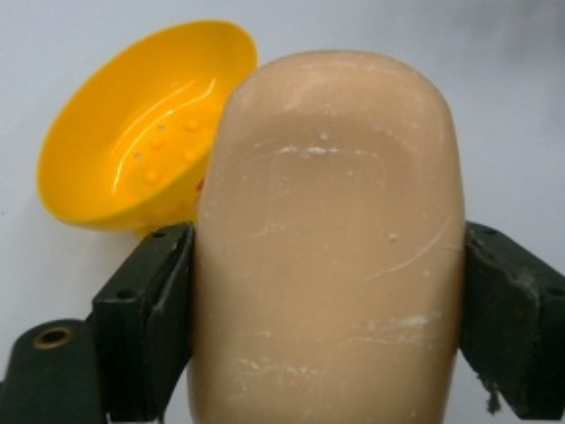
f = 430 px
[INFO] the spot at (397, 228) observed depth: 8.1 cm
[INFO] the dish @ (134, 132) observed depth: 22.0 cm
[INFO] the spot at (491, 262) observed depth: 8.0 cm
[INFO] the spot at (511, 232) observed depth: 21.9 cm
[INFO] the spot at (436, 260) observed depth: 8.2 cm
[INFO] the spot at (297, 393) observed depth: 7.5 cm
